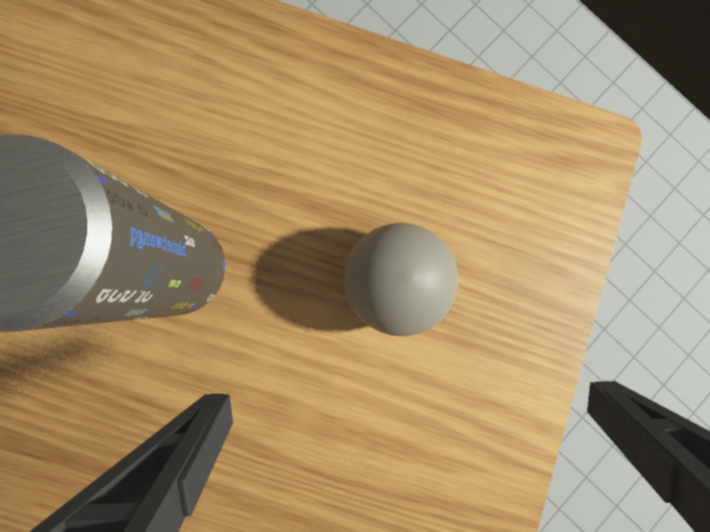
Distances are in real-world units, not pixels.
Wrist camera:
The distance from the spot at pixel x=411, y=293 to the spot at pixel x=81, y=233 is 5.0 inches.
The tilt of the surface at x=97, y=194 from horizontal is 46 deg.
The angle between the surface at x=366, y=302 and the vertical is 39 deg.
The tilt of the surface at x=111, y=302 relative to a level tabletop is 90 deg.
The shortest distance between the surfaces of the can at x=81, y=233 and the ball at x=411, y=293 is 2.6 inches.
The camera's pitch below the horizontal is 85 deg.
